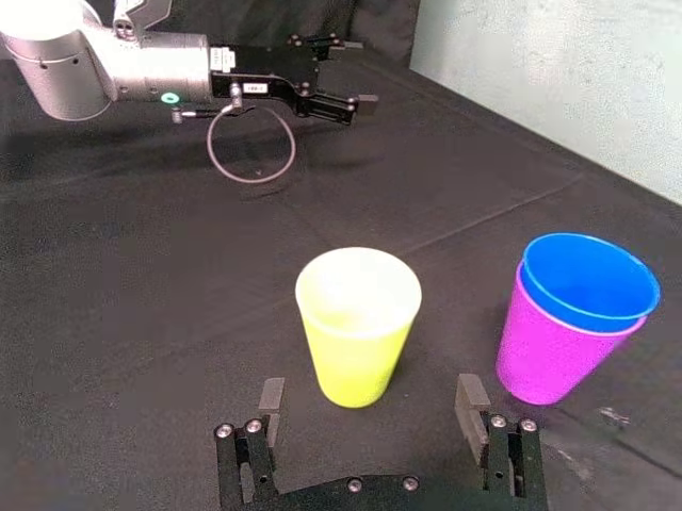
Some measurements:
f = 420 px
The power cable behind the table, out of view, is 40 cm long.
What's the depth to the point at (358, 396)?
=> 0.243 m.
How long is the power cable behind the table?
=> 40 cm
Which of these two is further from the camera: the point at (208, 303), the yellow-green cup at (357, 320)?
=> The point at (208, 303).
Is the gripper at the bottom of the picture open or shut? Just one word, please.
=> Open
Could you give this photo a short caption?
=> Colourful plastic cups sit on a dark cloth with a robot arm in the background.
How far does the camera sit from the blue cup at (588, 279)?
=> 0.244 m.
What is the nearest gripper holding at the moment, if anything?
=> Nothing yet
